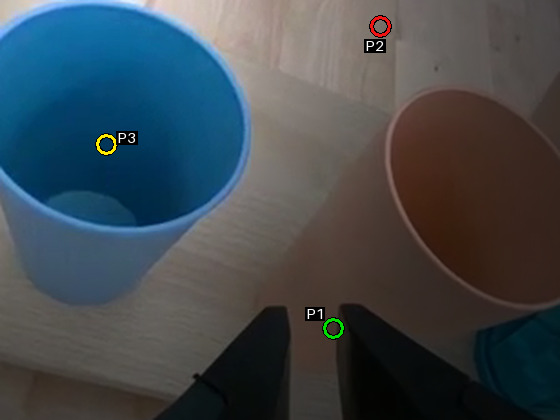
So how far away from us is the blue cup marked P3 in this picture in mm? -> Looks like 240 mm.
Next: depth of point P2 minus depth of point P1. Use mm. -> It's 250 mm deeper.
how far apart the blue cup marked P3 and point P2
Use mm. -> Around 302 mm, point to point.
